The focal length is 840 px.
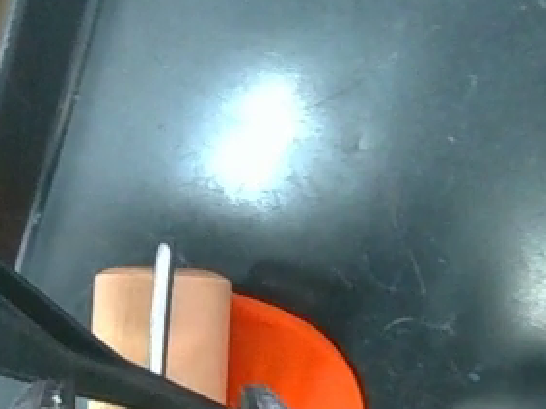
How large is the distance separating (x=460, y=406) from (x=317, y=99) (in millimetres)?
97

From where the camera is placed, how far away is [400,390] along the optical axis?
0.235 metres

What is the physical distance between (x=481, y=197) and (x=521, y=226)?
1.3cm

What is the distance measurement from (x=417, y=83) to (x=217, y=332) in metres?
0.092

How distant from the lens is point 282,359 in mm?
244

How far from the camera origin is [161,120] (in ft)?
0.931

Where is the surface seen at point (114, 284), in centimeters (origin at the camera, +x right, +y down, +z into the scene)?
(-4.0, 2.0, 20.8)

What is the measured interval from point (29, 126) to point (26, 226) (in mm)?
38

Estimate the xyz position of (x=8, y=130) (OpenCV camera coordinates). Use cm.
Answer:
(-9.6, -2.7, 29.7)

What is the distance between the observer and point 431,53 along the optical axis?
9.43 inches

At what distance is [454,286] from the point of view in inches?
9.08

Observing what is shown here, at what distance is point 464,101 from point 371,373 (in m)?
0.079

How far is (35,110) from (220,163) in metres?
0.079

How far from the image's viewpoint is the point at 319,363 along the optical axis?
241 mm

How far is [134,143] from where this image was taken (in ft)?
0.947

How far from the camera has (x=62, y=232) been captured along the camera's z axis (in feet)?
0.991

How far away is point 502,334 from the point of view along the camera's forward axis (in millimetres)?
223

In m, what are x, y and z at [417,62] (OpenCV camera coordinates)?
(0.039, -0.039, 0.241)
